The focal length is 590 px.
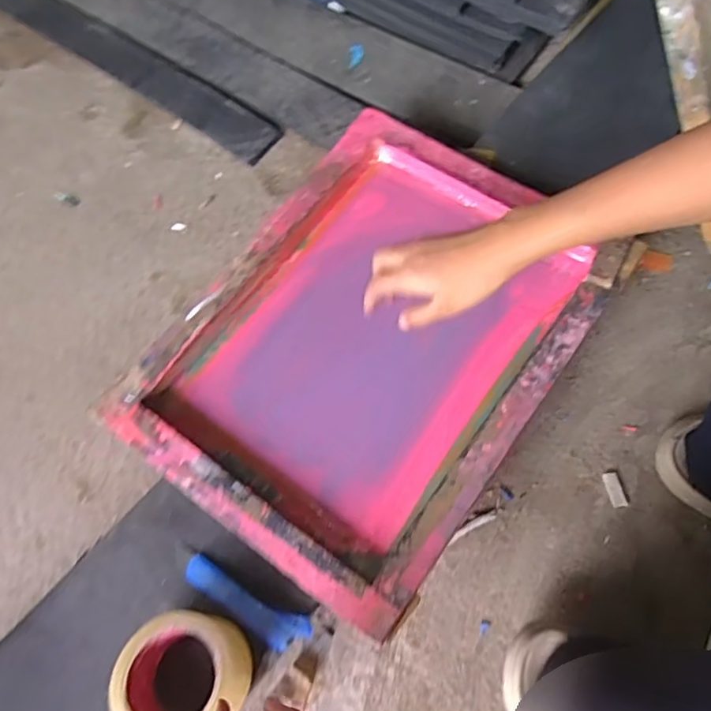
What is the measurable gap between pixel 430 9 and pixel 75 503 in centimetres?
77.2

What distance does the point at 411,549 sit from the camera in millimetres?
501

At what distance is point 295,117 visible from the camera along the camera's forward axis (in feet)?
2.695

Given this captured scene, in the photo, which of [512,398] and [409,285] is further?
[512,398]

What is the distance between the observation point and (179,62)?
2.940ft

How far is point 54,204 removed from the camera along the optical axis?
83.7 centimetres

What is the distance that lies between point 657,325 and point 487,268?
352 millimetres

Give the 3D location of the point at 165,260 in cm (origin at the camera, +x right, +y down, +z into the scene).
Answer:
(-23.5, -11.7, 78.0)

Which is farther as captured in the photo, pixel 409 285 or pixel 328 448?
pixel 328 448

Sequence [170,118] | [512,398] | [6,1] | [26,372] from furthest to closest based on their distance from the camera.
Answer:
[6,1]
[170,118]
[26,372]
[512,398]

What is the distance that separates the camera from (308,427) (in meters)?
0.597

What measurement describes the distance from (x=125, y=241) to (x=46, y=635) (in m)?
0.469

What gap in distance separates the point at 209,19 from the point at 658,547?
927 mm

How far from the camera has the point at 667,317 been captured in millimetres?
652

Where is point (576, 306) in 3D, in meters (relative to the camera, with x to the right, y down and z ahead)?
(0.222, -0.048, 0.566)

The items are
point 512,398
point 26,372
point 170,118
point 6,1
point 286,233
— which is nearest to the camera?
point 512,398

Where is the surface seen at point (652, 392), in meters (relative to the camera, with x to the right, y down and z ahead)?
(0.330, 0.042, 0.616)

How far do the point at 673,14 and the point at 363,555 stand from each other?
558 mm

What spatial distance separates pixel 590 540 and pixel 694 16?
1.616 feet

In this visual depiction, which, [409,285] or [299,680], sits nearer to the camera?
[409,285]

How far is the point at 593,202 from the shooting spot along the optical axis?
1.182 ft

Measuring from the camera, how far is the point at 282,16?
2.924 ft

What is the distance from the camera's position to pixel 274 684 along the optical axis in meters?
0.548
